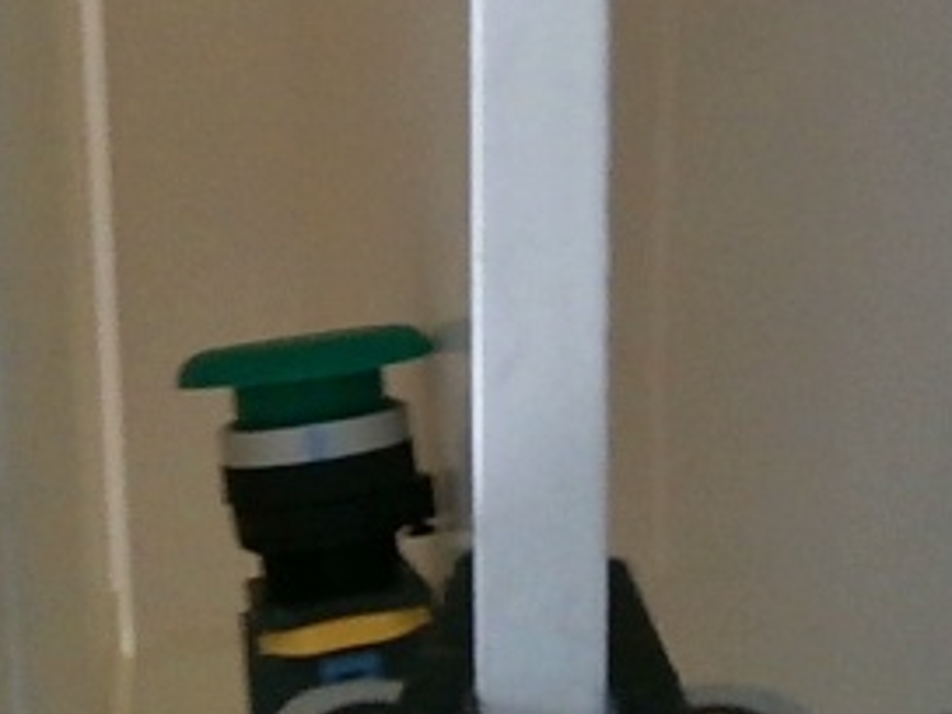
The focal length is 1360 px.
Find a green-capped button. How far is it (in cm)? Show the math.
Position in the image: (295, 379)
Edge pixels: (302, 338), (313, 421)
Size in pixels = sqrt((313 - 302)^2 + (421 - 338)^2) = 84 px
Real size ≈ 1.4 cm
Distance = focal length * real size / size in pixels = 1360 * 1.4 / 84 = 22.7 cm
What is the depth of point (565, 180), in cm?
12.0
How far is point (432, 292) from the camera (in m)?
0.172
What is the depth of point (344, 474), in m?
0.209
